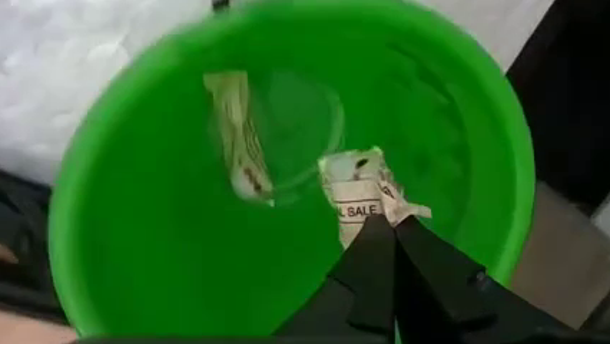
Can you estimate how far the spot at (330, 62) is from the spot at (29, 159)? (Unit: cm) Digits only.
16.8

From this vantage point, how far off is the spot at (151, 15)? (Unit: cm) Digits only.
24.4

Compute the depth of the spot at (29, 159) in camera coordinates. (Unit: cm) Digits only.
25.8

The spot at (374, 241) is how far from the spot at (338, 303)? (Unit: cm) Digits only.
2.4

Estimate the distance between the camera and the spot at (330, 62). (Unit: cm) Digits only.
24.7

